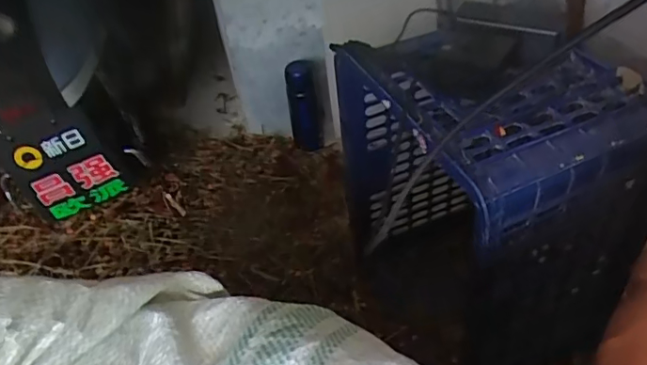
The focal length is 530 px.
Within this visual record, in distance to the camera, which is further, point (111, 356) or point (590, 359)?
point (590, 359)

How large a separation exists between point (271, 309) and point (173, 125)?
107.7 cm

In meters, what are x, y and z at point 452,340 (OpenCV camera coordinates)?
(0.211, 0.257, 0.868)

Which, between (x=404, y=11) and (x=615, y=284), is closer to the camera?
(x=615, y=284)

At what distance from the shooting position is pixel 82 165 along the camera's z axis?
947mm

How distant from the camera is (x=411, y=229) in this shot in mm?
1047

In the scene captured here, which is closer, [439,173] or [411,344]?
[411,344]

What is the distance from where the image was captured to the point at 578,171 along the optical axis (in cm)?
54.4

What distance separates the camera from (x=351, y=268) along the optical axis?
39.88 inches

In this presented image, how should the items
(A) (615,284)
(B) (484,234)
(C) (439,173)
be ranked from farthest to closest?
(C) (439,173), (A) (615,284), (B) (484,234)

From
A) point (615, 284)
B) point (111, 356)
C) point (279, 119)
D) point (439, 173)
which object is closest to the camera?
point (111, 356)

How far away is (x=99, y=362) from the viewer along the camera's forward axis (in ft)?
1.11

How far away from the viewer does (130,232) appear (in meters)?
1.07

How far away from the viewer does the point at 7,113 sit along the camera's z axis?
2.899 ft

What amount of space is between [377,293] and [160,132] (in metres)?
0.66

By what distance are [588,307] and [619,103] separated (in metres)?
0.29

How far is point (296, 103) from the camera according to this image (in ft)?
3.95

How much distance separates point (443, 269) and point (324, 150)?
49.0 centimetres

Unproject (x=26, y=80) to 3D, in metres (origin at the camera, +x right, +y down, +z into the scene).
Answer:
(-0.465, -0.160, 0.834)

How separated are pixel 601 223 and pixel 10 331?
622 mm

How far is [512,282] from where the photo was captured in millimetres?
661

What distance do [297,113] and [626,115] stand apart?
2.463ft

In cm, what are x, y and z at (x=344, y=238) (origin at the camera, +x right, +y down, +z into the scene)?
(4.3, 11.4, 108.6)
